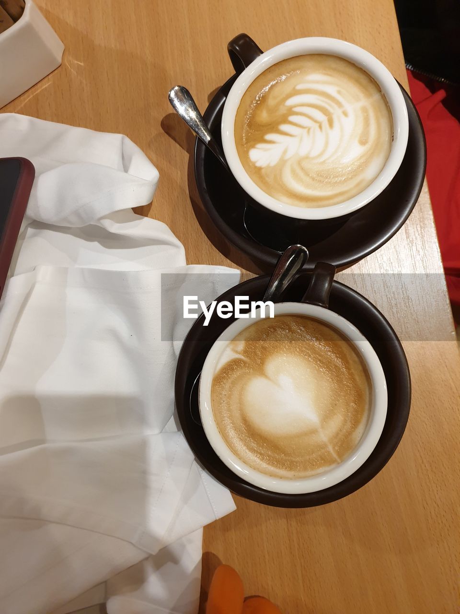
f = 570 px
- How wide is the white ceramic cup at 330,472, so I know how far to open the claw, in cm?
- approx. 9.6 centimetres
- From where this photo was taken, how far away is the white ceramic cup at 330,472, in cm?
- approx. 28.7 centimetres
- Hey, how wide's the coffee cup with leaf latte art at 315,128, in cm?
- approx. 10.0 centimetres
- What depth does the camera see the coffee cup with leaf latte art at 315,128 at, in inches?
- approx. 12.6 inches
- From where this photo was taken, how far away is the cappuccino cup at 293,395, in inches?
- approx. 11.9 inches
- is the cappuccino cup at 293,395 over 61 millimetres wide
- yep
